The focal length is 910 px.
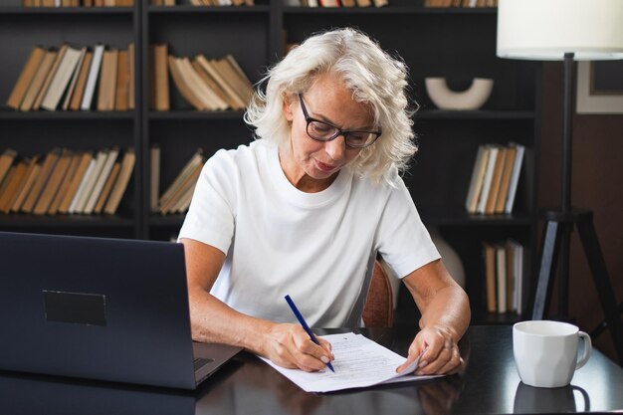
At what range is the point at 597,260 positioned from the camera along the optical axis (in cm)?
329

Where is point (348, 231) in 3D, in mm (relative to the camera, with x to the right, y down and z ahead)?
(84, 54, 2035)

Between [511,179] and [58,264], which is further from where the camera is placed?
[511,179]

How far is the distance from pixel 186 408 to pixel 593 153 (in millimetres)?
3036

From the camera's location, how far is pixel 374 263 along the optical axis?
210cm

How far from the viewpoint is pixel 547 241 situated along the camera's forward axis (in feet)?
10.8

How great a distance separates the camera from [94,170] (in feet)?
11.9

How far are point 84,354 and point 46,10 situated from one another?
2.44m

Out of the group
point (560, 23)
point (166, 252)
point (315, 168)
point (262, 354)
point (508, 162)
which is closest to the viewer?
point (166, 252)

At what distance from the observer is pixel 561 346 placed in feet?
4.58

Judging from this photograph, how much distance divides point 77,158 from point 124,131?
0.29 metres

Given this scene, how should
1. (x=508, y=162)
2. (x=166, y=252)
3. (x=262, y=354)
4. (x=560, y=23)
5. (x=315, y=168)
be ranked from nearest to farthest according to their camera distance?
(x=166, y=252)
(x=262, y=354)
(x=315, y=168)
(x=560, y=23)
(x=508, y=162)

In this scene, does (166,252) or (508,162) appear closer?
(166,252)

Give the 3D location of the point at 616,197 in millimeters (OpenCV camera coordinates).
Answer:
(1344, -44, 3992)

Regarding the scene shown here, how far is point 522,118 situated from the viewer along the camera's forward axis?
3.72 meters

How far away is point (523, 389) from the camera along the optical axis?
1418 millimetres

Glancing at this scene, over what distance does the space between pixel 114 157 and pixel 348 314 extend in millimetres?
1866

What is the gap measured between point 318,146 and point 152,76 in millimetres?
1909

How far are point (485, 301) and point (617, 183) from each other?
0.81 meters

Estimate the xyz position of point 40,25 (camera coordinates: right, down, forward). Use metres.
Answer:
(-1.13, -0.76, 3.77)

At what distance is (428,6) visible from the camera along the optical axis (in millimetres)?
3604

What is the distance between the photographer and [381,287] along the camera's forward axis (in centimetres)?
206

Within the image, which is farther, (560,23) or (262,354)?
(560,23)
